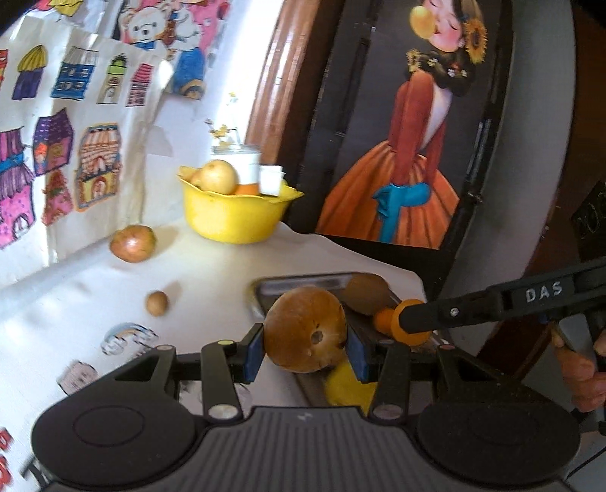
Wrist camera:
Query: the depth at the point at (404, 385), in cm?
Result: Around 6.9 cm.
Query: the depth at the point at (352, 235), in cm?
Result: Around 92.5 cm.
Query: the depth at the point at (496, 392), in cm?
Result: Around 5.9 cm.
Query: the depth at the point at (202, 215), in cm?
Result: Around 40.4 cm.
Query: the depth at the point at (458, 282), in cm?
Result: Around 137.5 cm.
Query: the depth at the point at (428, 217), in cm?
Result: Around 100.4 cm.
